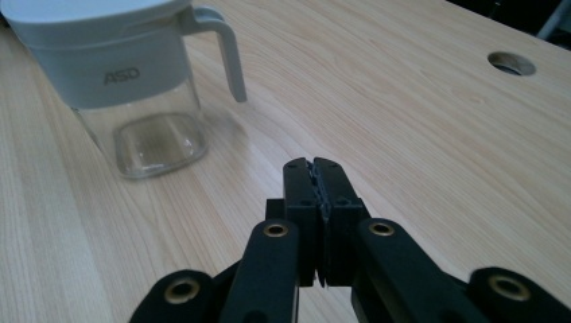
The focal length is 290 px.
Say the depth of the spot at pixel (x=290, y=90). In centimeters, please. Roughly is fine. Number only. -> 28
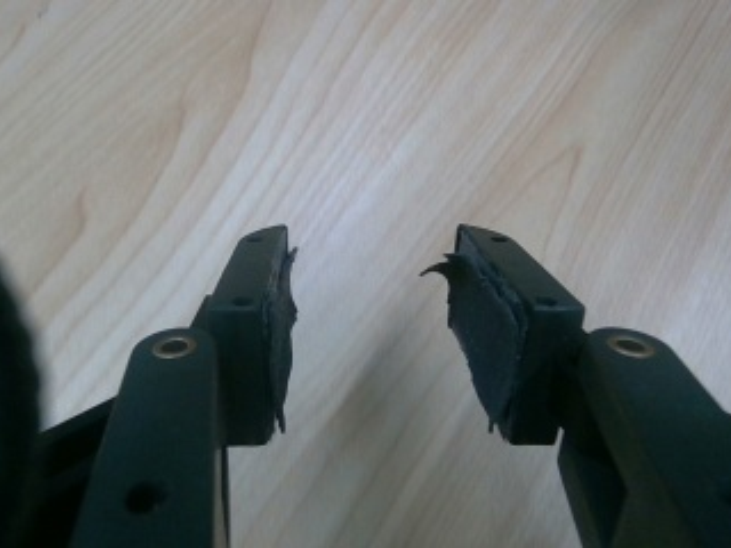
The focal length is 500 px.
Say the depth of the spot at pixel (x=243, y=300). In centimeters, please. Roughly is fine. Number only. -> 8
